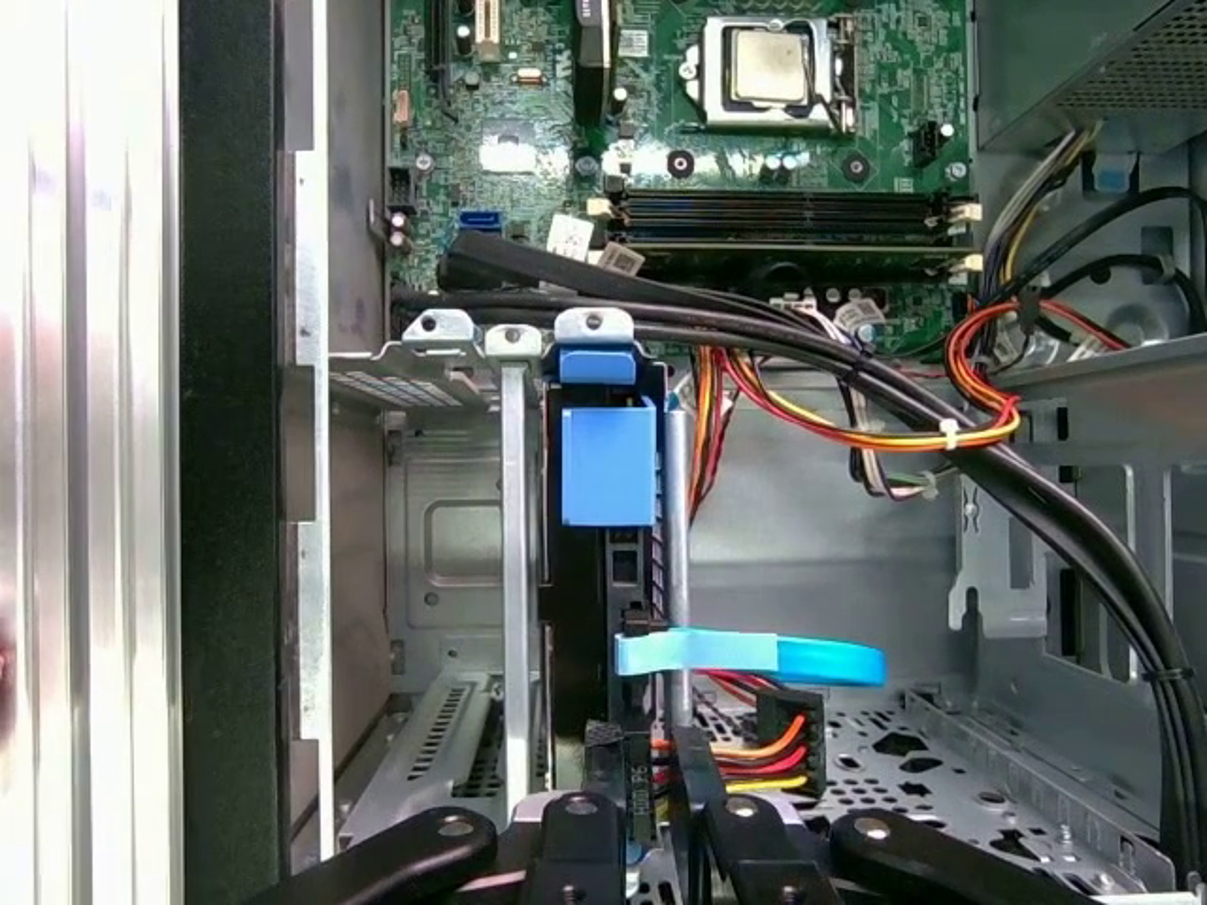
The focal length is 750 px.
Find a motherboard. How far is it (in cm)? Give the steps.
Location: (764, 149)
Edge pixels: (389, 176), (972, 176)
Span in pixels = 972 − 389 = 583 px
True span ≈ 24.1 cm
Depth = focal length × true span / span in pixels = 750 × 24.1 / 583 = 31.0 cm
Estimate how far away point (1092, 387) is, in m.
0.246
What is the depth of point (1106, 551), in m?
0.206
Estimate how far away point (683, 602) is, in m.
0.175
